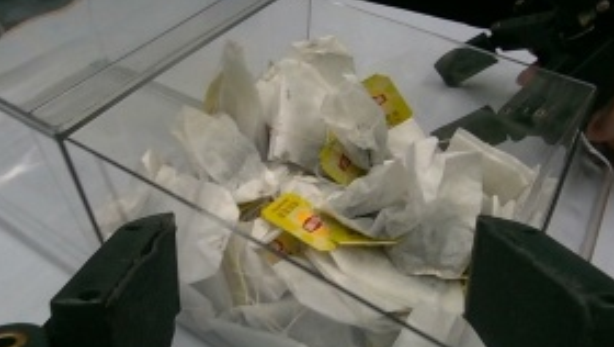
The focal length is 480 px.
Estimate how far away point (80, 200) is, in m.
0.174
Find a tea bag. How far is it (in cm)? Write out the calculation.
Location: (428, 251)
Endpoints: (417, 273), (479, 167)
Span in the image = √((479 − 417)² + (273 − 167)²) = 123 px
Actual span ≈ 5.2 cm
Depth = focal length × actual span / span in the image = 480 × 5.2 / 123 = 20.3 cm
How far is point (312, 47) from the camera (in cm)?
24.0
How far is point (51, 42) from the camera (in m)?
0.336
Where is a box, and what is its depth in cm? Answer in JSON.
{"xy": [38, 71], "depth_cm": 33.7}
